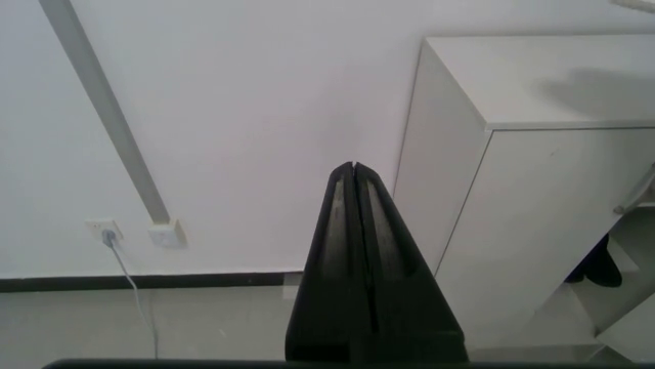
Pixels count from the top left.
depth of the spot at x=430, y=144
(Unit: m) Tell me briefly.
The camera is separated from the spot at x=430, y=144 by 0.579 m.
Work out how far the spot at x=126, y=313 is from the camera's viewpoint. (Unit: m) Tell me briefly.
The spot at x=126, y=313 has a depth from the camera of 1.094 m.
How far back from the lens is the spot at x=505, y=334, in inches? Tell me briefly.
The spot at x=505, y=334 sits 33.7 in from the camera.
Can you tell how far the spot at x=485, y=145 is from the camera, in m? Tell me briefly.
The distance from the camera to the spot at x=485, y=145 is 0.399 m.
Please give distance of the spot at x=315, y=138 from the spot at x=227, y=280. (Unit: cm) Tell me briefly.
Between the spot at x=315, y=138 and the spot at x=227, y=280, the distance is 63.9 cm.
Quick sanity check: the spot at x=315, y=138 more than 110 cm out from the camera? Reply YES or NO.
NO
